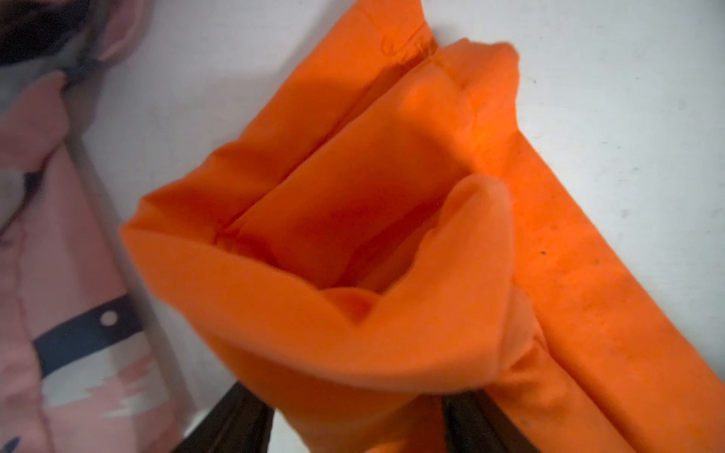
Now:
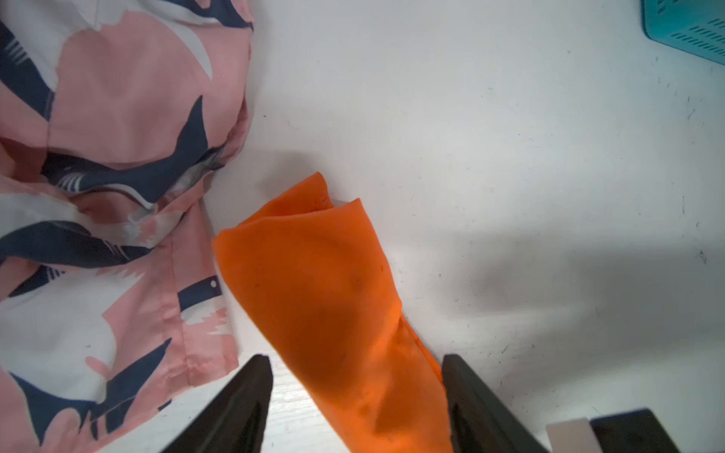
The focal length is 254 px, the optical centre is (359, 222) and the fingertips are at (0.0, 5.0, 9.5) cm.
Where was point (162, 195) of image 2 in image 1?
out of view
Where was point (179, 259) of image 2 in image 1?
[31, 272]
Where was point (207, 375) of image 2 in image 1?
out of view
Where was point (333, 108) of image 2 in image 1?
out of view
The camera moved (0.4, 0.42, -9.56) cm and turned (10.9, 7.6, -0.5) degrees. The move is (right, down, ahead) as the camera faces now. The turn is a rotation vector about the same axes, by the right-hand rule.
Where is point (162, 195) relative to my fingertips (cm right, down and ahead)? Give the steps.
In image 1: out of view, so can't triangulate
Estimated depth ≈ 14.1 cm
Right of the camera = (x - centre x) · depth / focal length = (162 - 359) · 14.1 / 254 = -10.9 cm
Down from the camera = (y - centre y) · depth / focal length = (195 - 222) · 14.1 / 254 = -1.5 cm
From the fingertips = (right, down, depth) - fingertips = (-10.9, -1.5, 14.1) - (0.0, 5.0, 9.5) = (-10.9, -6.5, 4.6) cm
Would closing now pinch that exact spot? no
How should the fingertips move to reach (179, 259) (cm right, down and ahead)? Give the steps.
In image 1: (31, 272)
Lens distortion: small
Corrected for the turn = (31, 272) rotated by (-10.9, -7.6, 0.5) degrees = (-108, 339)
Shift in x = -108 - 179 = -287 px
Pixels from centre = -108 - 359 = -467 px
Depth = (focal length · move right - pixels from centre · move ahead) / shift = (254 · 0.4 - (-467) · (-9.56)) / (-287) = (101.6 - 4464.52) / (-287) = -4362.92 / (-287) = 15.2 cm
Right of the camera = (x - centre x) · depth / focal length = (179 - 359) · 15.2 / 254 = -10.8 cm
Down from the camera = (y - centre y) · depth / focal length = (259 - 222) · 15.2 / 254 = 2.2 cm
From the fingertips = (right, down, depth) - fingertips = (-10.8, 2.2, 15.2) - (0.0, 5.0, 9.5) = (-10.8, -2.8, 5.7) cm
Would closing now pinch that exact spot? no
